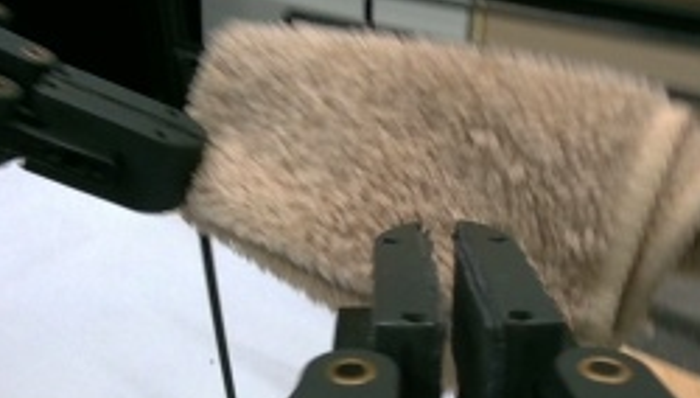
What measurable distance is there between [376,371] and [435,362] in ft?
0.036

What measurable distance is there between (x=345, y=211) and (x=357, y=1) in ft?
4.907

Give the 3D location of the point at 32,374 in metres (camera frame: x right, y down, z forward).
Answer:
(-0.218, 0.121, 0.423)

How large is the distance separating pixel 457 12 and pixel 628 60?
0.397 m

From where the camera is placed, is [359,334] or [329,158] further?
[329,158]

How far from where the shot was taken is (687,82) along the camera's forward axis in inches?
47.75

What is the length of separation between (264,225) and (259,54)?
0.050 meters

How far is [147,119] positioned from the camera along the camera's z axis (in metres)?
0.162

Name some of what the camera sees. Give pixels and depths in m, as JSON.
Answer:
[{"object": "towel", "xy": [438, 177], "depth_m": 0.158}]

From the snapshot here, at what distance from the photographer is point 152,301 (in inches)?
19.18

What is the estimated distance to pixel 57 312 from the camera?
47.6 centimetres

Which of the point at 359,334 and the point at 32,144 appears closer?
the point at 359,334

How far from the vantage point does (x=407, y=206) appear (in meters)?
0.158

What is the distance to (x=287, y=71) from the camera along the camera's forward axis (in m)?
0.172

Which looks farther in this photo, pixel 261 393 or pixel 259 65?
pixel 261 393

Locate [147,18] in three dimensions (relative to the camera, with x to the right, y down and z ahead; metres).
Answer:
(-0.504, -0.449, 1.574)

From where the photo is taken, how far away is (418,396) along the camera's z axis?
7.6 cm

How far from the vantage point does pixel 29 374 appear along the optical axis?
423mm
